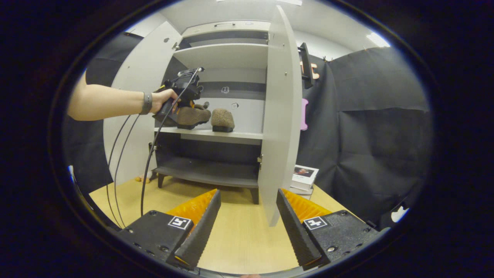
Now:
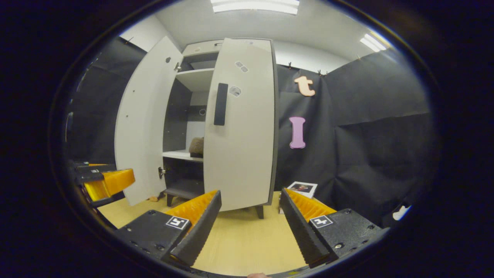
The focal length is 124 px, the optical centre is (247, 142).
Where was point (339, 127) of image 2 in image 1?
[343, 112]
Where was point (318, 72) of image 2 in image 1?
[323, 57]
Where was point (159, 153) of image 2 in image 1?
[150, 128]
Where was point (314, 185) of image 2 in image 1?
[315, 170]
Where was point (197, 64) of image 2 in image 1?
[196, 43]
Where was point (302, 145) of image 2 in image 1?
[304, 127]
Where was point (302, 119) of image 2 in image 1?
[305, 101]
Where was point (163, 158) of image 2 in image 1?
[155, 133]
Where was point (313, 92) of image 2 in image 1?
[317, 75]
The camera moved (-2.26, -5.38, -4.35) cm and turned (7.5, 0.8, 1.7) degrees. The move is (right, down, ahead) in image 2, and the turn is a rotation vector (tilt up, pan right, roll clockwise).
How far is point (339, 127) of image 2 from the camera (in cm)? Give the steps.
Match in image 1: (343, 112)
Lens distortion: too large to triangulate
Estimated depth: about 94.6 cm
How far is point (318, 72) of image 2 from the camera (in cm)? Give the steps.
Match in image 1: (323, 57)
Lens distortion: too large to triangulate
Estimated depth: about 105.6 cm
